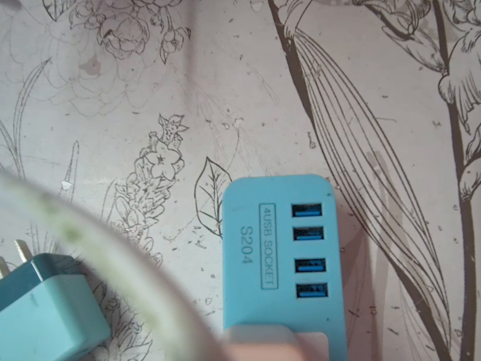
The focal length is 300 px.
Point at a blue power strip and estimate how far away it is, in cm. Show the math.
Position in the image: (281, 241)
Opposite edges: (224, 311), (343, 304)
Size in pixels = sqrt((343 - 224)^2 + (311 - 304)^2) = 119 px
True size: about 4.8 cm
Depth = focal length * true size / size in pixels = 300 * 4.8 / 119 = 12.1 cm
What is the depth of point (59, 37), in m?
0.186
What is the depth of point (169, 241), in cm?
16.0
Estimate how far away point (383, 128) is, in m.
0.166
